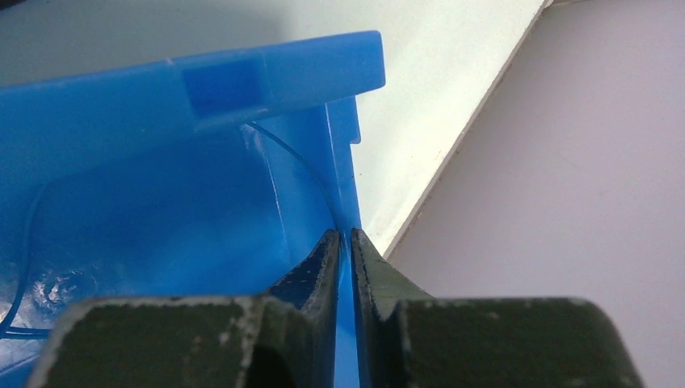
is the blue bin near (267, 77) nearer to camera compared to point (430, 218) Yes
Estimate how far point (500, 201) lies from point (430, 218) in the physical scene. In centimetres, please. 6.2 centimetres
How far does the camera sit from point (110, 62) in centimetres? 13.0 centimetres
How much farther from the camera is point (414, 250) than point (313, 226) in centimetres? 14.7 centimetres
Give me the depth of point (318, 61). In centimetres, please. 10.3 centimetres
